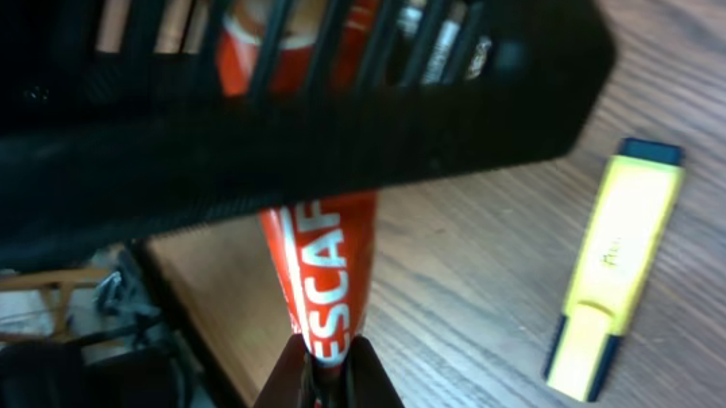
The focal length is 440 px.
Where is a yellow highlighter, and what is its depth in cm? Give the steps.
Location: (641, 184)
Endpoints: (571, 394), (654, 143)
Size in the image = sqrt((654 - 571)**2 + (394 - 143)**2) = 264 px
True size ~ 11.4 cm
Distance from the camera = focal length * true size / size in the image = 440 * 11.4 / 264 = 19.0 cm
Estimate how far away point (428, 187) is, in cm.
25.5
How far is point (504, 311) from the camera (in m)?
0.23
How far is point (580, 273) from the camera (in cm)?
19.4
